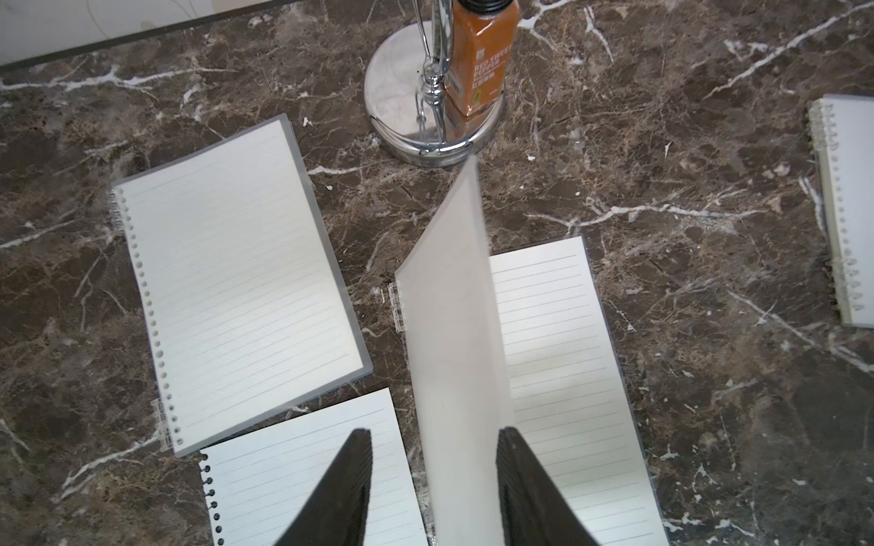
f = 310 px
Teleop check — nudging the hand 40 cm forward, would it still be short of the large notebook at (x=256, y=342)? True or false? Answer: False.
What advance is still needed to bring the fingertips level with the page at (x=575, y=422)? I need it in cm. No need to be exact. Digits only. Answer: 12
Which way must you shift to be aligned with the large notebook at (x=256, y=342): left or right? Answer: left
Tell me whether the page at (x=575, y=422) is left or right of the end effector. Answer: right
